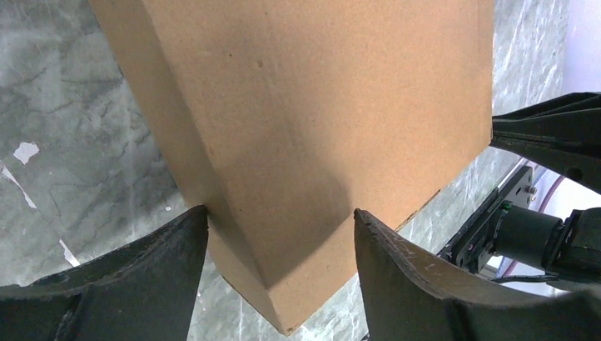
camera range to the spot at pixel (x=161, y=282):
10cm.
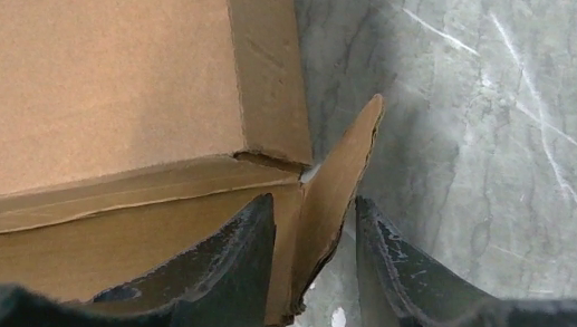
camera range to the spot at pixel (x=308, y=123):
18cm.
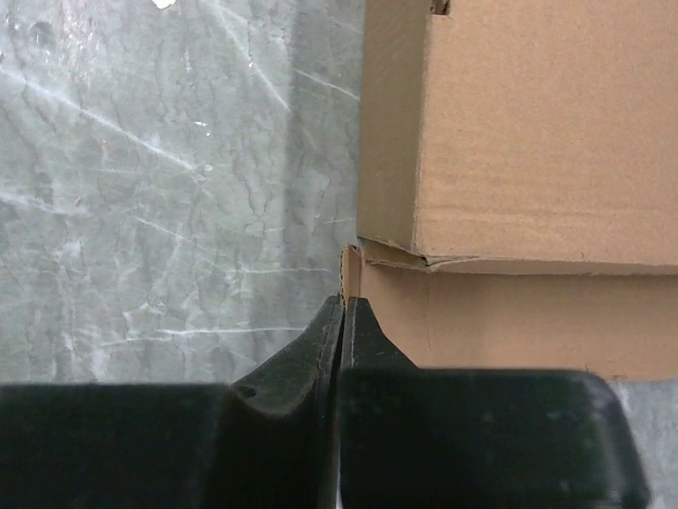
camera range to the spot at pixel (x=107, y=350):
17cm.
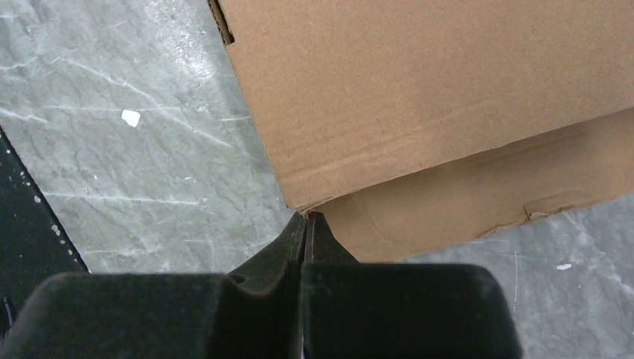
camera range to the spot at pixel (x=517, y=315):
20cm.
